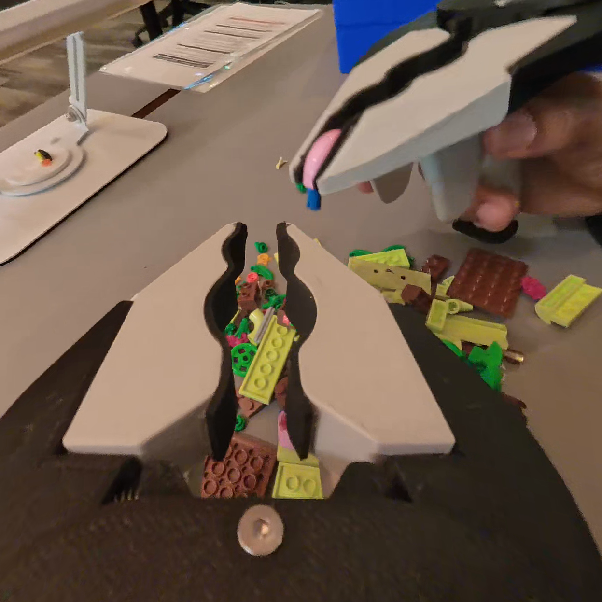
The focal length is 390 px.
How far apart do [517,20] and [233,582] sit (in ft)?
0.641

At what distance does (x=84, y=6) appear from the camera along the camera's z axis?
23.7 cm

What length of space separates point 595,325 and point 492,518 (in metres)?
0.201

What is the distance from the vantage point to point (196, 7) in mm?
2438

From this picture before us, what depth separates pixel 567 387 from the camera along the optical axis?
201mm

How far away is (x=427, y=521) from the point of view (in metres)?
0.056

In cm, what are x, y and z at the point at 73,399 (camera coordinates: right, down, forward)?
(-4.2, 1.8, 7.0)

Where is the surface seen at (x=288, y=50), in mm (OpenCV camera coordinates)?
(-18, -333, 484)

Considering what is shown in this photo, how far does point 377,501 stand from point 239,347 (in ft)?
0.545

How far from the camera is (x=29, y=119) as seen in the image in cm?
43.1

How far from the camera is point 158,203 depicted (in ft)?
1.025

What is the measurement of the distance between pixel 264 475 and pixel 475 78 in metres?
0.173

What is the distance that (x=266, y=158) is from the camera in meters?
0.338

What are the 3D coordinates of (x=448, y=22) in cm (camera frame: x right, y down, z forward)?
(6.2, -11.9, 16.1)

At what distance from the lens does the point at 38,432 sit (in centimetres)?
6.4

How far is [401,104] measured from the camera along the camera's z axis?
0.119 meters
